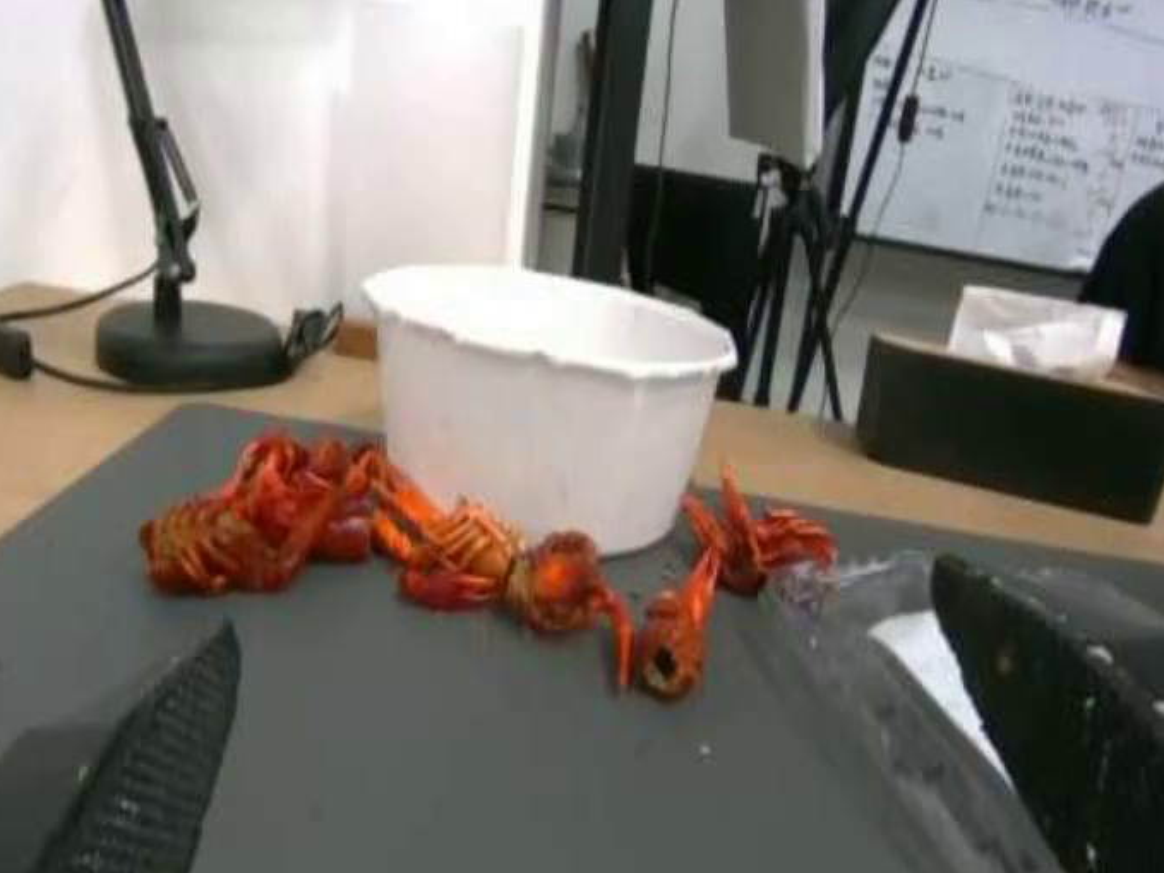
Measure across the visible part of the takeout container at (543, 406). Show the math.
Physical size ≈ 18.2 cm
Edges: (381, 374), (700, 438)
Size in the image = √((700 − 381)² + (438 − 374)²) = 325 px
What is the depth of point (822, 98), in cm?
118.5
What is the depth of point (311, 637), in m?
0.37
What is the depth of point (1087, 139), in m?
2.32
